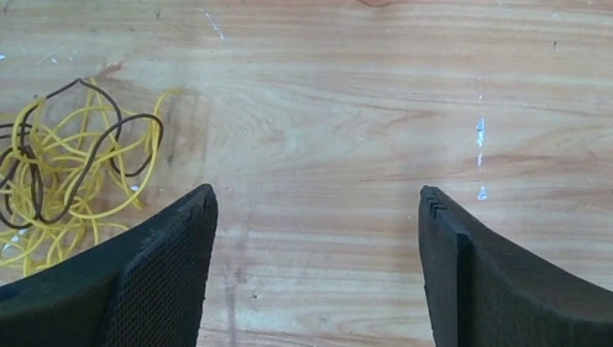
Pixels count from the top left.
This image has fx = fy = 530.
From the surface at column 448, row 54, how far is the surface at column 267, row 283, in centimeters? Approx. 15.5 cm
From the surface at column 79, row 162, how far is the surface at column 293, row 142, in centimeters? Approx. 12.5 cm
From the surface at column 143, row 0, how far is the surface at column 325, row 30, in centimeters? Approx. 11.3 cm
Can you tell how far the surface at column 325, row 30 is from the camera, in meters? Approx. 0.292 m
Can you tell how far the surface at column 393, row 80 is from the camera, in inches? Approx. 11.1 in
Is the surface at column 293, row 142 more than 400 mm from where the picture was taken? No
